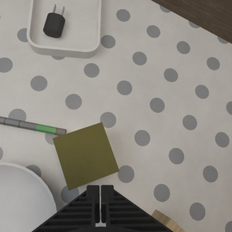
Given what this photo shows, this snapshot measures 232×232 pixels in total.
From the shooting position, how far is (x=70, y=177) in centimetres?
21.0

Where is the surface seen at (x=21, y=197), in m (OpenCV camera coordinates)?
(-0.116, 0.101, 0.243)

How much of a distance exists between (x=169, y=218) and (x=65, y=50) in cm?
24.9

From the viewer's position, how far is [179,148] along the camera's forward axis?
301 mm

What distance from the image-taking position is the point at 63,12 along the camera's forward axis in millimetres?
309

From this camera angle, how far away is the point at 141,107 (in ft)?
0.994

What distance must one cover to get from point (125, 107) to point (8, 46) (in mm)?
192

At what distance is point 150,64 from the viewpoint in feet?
1.053

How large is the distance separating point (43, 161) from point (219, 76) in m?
0.299

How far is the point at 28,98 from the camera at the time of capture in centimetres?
27.4

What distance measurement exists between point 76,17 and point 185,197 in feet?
1.010

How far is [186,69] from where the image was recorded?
13.05 inches

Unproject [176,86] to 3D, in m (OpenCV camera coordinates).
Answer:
(0.093, -0.046, 0.322)

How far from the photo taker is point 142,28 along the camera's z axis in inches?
13.08

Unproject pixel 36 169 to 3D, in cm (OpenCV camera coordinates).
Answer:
(-10.2, 6.9, 25.8)

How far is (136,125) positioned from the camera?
296 mm
